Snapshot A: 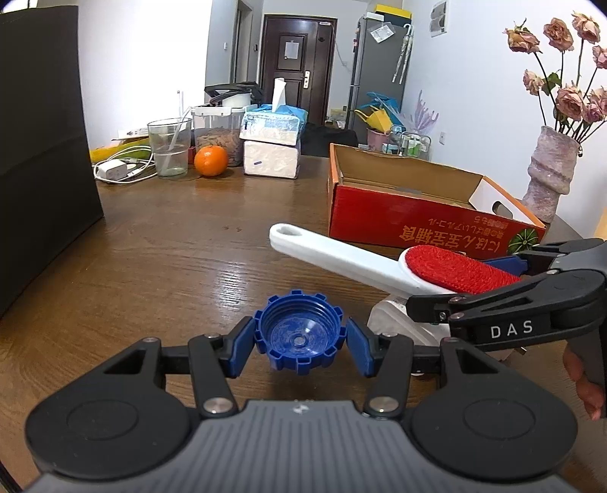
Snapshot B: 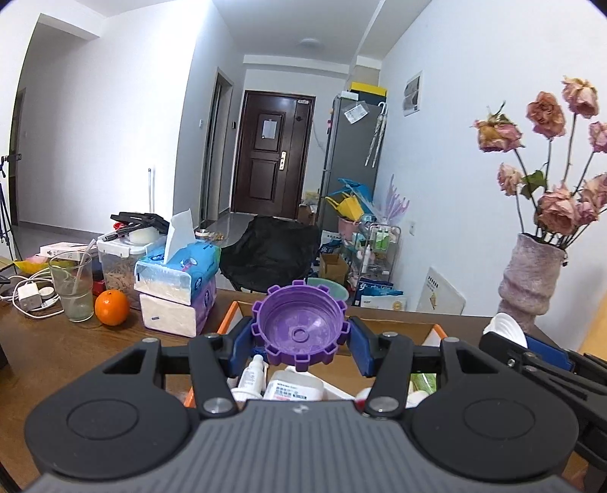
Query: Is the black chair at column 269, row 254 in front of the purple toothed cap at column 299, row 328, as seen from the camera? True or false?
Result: False
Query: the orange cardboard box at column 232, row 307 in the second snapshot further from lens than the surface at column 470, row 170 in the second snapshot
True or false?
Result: False
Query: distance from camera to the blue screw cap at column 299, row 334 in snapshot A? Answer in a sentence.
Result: Measured from the camera, the blue screw cap at column 299, row 334 in snapshot A is 16.3 cm away.
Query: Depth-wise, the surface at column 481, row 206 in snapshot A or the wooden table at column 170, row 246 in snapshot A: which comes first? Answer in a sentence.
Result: Between the surface at column 481, row 206 in snapshot A and the wooden table at column 170, row 246 in snapshot A, the one closer to the camera is the wooden table at column 170, row 246 in snapshot A.
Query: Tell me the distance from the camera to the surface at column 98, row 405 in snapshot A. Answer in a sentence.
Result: The z-distance from the camera to the surface at column 98, row 405 in snapshot A is 4.9 cm.
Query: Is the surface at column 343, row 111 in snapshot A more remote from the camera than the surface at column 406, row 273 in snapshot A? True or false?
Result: True
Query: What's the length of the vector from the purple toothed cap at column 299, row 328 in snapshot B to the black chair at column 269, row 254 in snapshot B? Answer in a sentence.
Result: The distance from the purple toothed cap at column 299, row 328 in snapshot B to the black chair at column 269, row 254 in snapshot B is 159.5 cm.
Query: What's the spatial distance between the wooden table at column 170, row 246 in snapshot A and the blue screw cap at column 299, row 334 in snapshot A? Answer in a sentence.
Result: The real-world distance between the wooden table at column 170, row 246 in snapshot A and the blue screw cap at column 299, row 334 in snapshot A is approximately 21.1 cm.
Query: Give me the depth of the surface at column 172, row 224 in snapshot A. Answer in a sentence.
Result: The photo places the surface at column 172, row 224 in snapshot A at a depth of 34.3 cm.
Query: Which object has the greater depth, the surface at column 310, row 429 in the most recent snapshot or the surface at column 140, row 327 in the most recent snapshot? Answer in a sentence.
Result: As for the surface at column 310, row 429 in the most recent snapshot and the surface at column 140, row 327 in the most recent snapshot, the farther away is the surface at column 140, row 327 in the most recent snapshot.
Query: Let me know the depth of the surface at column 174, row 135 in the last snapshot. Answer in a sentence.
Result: The distance between the lens and the surface at column 174, row 135 in the last snapshot is 232.2 cm.
